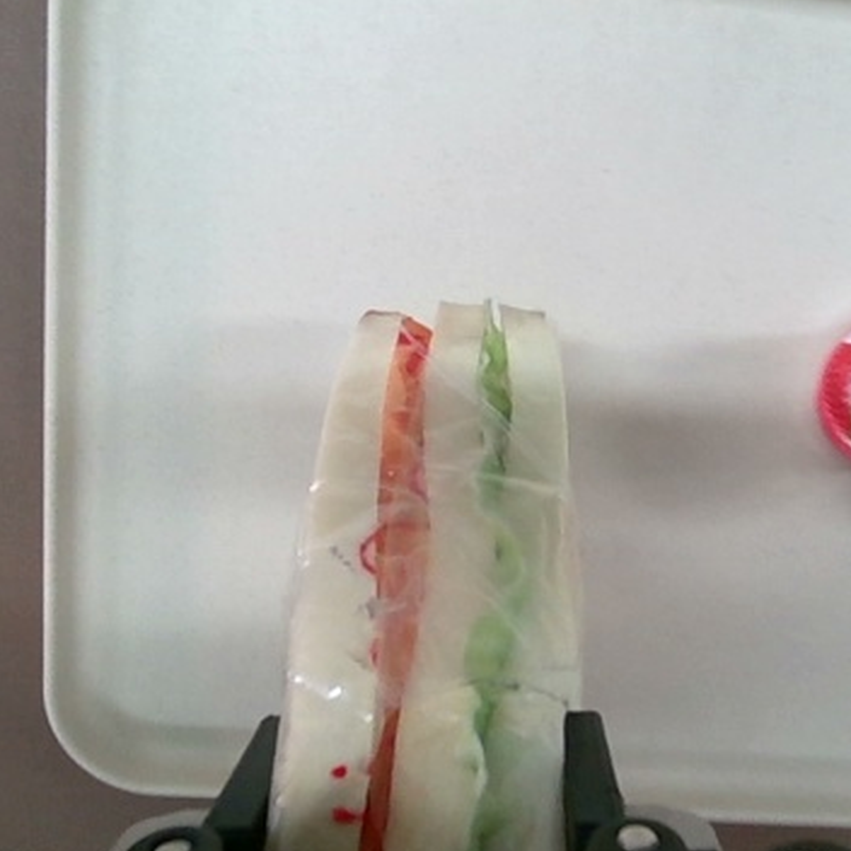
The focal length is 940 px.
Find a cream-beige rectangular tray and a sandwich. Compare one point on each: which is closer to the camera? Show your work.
Cream-beige rectangular tray: at (325, 117), depth ≈ 26.7 cm
Sandwich: at (417, 835), depth ≈ 12.6 cm
Comparison: 12.6 < 26.7
Answer: sandwich
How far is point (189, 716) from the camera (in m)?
0.302
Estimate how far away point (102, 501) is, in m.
0.284
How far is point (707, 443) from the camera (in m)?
0.294
